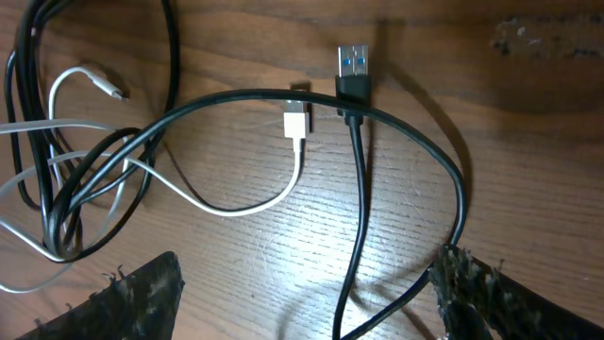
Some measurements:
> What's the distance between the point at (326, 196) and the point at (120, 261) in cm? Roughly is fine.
20 centimeters.
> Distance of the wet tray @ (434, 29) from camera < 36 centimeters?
Not found.
